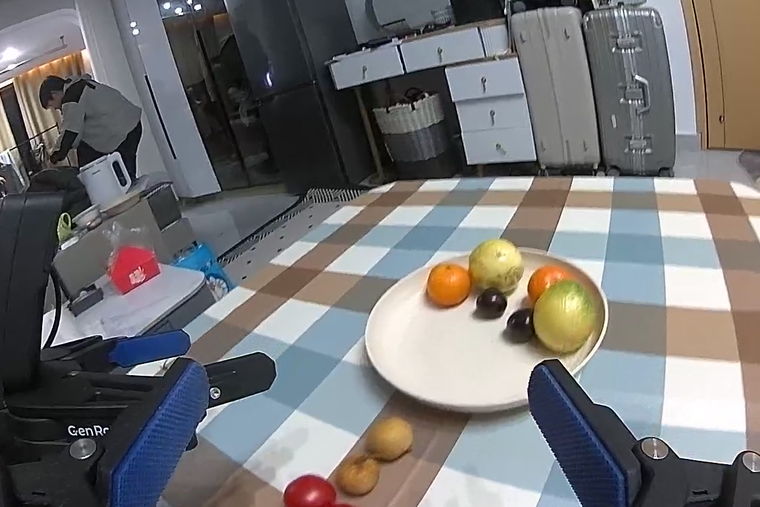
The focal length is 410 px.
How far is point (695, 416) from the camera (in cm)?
19.0
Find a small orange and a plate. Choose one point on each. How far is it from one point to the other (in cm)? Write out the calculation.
Small orange: pixel (449, 279), depth ~ 37.8 cm
Plate: pixel (446, 357), depth ~ 32.5 cm
Offset across the image ~ 6.2 cm
Depth offset = 37.8 - 32.5 = 5.3 cm
Distance = sqrt(offset across the image**2 + depth offset**2) = sqrt(6.2**2 + 5.3**2) = 8.2 cm
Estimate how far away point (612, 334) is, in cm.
28.8
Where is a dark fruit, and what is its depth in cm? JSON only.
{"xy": [490, 303], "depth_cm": 34.5}
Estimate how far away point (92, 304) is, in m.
0.953
